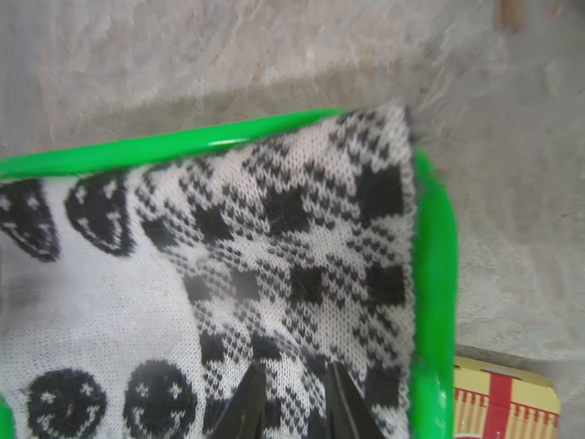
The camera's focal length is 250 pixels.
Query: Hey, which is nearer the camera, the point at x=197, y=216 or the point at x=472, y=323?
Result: The point at x=197, y=216
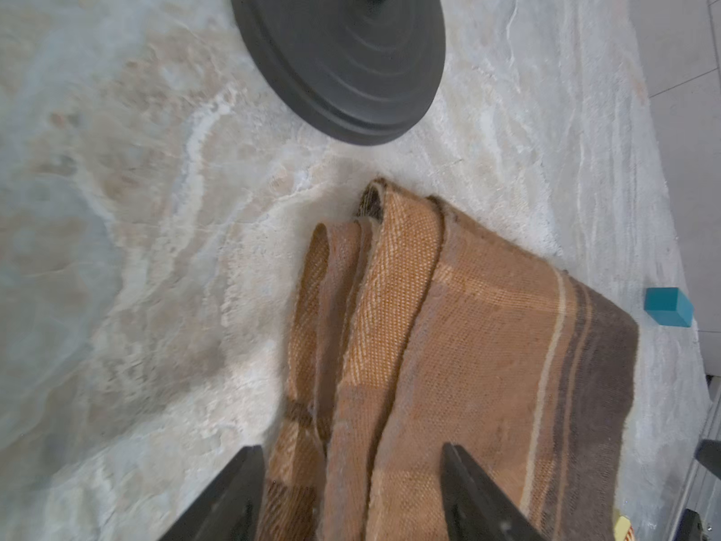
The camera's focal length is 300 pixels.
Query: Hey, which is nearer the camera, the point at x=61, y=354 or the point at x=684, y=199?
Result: The point at x=61, y=354
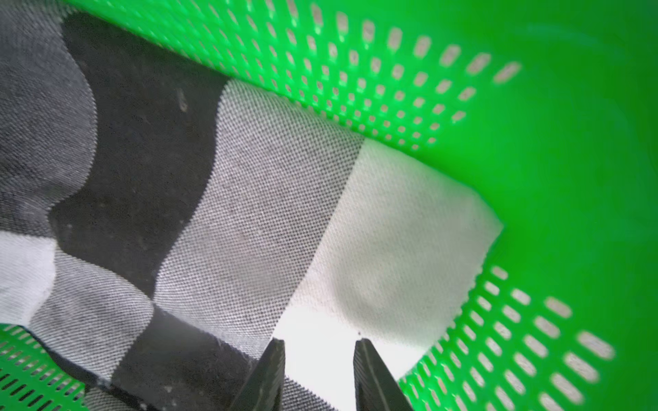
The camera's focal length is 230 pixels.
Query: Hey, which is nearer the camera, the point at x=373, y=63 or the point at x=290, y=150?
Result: The point at x=373, y=63
